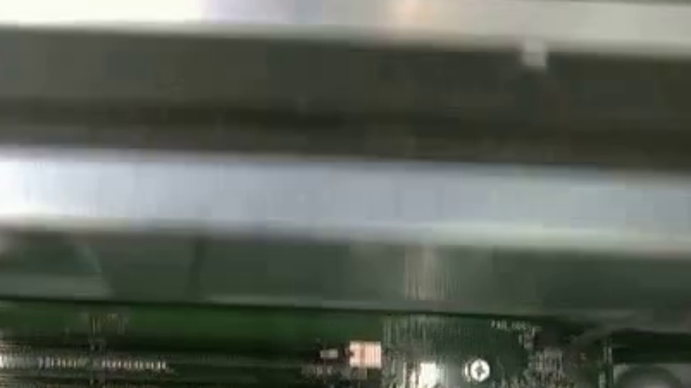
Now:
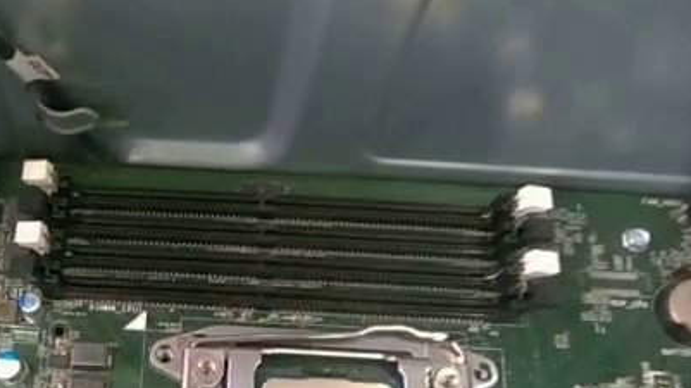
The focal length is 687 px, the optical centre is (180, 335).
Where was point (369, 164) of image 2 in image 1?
[206, 299]
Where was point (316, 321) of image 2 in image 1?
out of view
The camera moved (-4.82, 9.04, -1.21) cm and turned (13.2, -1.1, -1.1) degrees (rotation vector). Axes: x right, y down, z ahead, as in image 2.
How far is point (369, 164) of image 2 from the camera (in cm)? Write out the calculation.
Same point in image 1: (206, 299)
Lens distortion: small
Without the rotation = (206, 299) rotated by (-13.2, 1.1, 1.1) degrees = (219, 459)
Shift in y = 459 - 164 = 295 px
Pixels from centre = 459 - 335 = 124 px
Depth = (focal length * move down - pixels from centre * move ahead) / shift = (687 * 9.04 - 124 * (-1.21)) / 295 = (6210.48 - (-150.04)) / 295 = 6360.52 / 295 = 21.6 cm
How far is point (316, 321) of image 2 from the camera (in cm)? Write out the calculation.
Same point in image 1: out of view, so can't triangulate
Depth by eye ~ 20.4 cm
